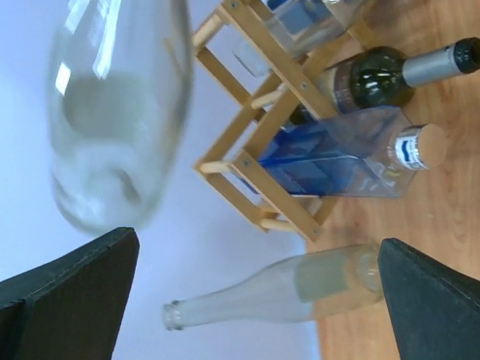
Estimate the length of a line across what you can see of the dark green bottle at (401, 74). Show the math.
Real size ≈ 5.1 cm
Edge pixels: (399, 52), (405, 104)
Size in the image = √((405 − 399)² + (104 − 52)²) = 52 px
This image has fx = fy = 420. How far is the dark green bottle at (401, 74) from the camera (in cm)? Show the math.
Distance from the camera = focal length × real size / size in the image = 420 × 5.1 / 52 = 41.2 cm
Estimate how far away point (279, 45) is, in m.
0.422
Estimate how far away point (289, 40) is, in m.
0.444
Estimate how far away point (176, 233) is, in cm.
68.8
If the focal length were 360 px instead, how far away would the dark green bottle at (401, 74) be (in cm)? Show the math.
Distance from the camera = focal length × real size / size in the image = 360 × 5.1 / 52 = 35.3 cm
